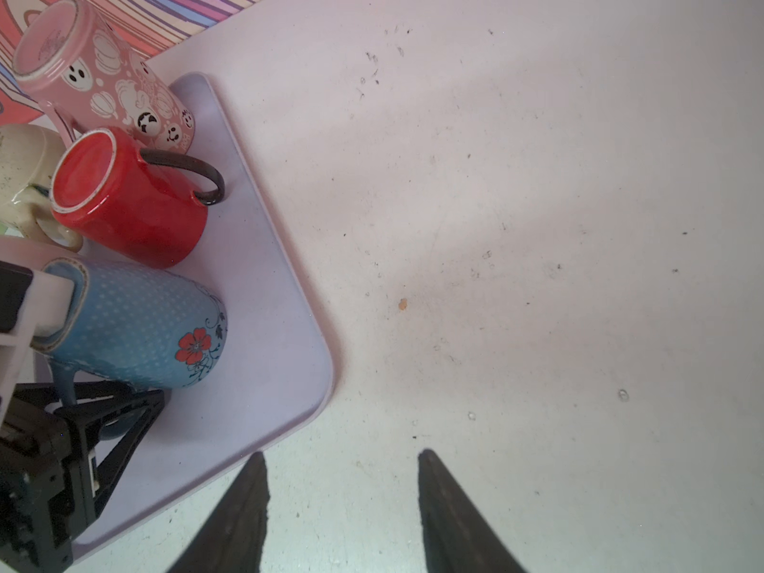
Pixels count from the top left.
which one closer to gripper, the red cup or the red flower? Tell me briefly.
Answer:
It's the red flower that's closer.
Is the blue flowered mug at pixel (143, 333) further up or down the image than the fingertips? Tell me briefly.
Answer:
In the image, the blue flowered mug at pixel (143, 333) appears further up.
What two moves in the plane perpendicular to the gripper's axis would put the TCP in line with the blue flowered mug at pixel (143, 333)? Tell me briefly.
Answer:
Go 0.12m to the left and 0.03m down.
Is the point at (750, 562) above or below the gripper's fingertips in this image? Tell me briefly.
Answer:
The point at (750, 562) appears below the gripper's fingertips in the image.
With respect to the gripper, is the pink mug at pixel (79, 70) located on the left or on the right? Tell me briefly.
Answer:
Confirmed: left.
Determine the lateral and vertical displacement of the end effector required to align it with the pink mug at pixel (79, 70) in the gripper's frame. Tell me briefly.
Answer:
Go 0.19m to the left and 0.12m up.
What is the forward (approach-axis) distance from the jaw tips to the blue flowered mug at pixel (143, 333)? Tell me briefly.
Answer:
Roughly 0.11m.
